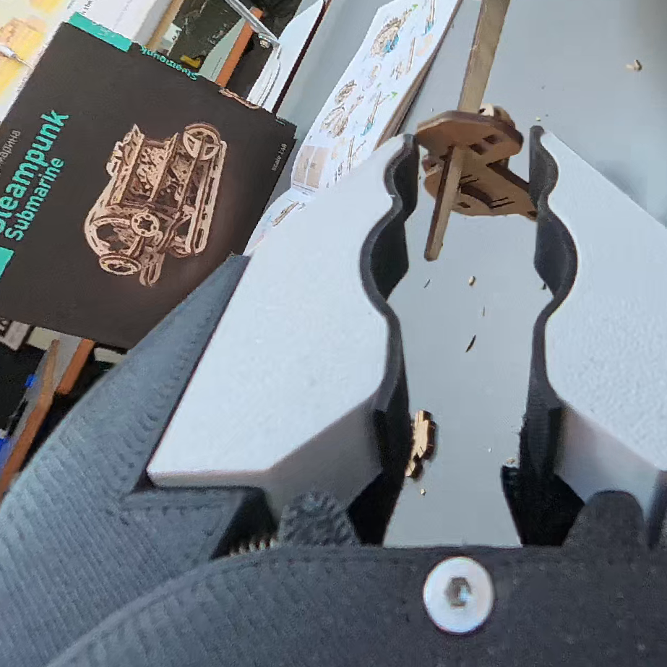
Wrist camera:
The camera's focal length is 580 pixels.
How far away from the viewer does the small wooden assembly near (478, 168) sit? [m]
approximately 0.133 meters
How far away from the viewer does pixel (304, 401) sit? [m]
approximately 0.078 meters
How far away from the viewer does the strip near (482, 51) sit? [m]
approximately 0.136 meters
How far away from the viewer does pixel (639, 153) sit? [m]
approximately 0.141 meters
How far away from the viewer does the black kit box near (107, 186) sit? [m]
approximately 0.433 meters
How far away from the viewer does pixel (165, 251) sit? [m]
approximately 0.457 meters
